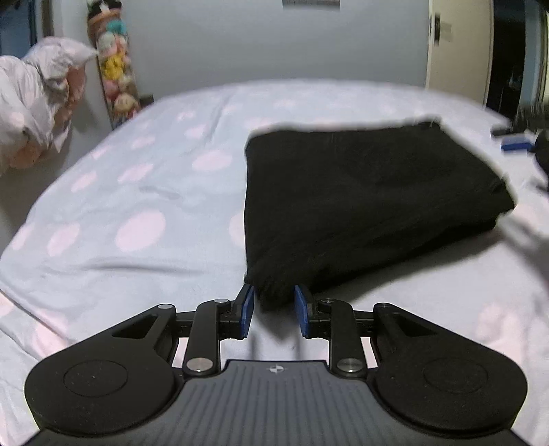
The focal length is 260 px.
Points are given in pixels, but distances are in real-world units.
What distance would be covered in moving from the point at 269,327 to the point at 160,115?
762 mm

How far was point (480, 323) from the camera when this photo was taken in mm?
171

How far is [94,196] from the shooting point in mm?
358

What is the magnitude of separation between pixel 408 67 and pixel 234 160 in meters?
1.932

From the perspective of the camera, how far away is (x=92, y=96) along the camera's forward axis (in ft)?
4.233

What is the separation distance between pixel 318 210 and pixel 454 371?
0.173 metres

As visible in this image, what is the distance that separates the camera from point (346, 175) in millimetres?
245

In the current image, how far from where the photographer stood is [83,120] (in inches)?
48.94

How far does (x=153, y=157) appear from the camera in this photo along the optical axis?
443 millimetres

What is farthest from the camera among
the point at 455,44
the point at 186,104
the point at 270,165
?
the point at 455,44

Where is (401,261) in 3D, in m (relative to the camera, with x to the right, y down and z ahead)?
(0.126, 0.033, 0.231)

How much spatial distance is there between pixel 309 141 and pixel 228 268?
172mm

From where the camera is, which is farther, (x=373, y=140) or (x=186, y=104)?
(x=186, y=104)

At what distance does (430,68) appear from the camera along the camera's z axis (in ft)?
4.676

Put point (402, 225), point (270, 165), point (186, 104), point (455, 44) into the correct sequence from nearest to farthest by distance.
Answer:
point (402, 225) < point (270, 165) < point (186, 104) < point (455, 44)

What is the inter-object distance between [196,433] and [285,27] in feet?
6.463

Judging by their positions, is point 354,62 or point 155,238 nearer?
point 155,238

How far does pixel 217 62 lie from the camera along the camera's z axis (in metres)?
1.524

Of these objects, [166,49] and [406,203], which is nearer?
[406,203]

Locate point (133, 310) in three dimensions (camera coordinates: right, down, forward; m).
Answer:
(-0.130, 0.076, 0.202)

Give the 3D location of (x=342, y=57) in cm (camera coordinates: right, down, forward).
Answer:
(49.1, -123.8, 151.7)

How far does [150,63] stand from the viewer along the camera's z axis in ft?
4.792

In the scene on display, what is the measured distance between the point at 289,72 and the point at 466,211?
1.780m
